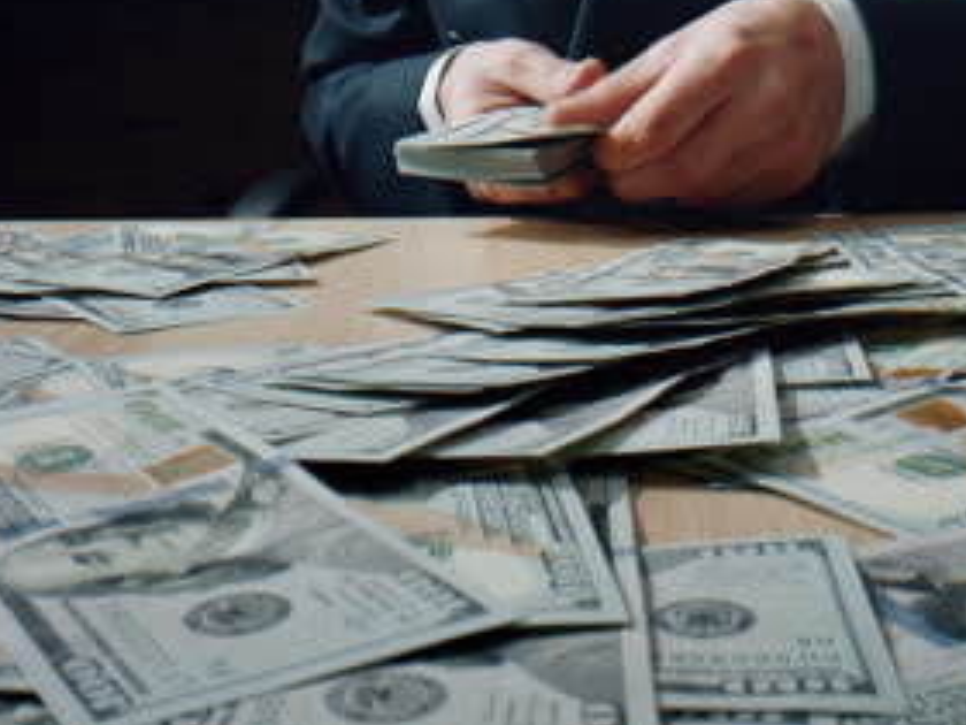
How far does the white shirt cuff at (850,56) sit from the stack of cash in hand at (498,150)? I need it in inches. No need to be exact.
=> 7
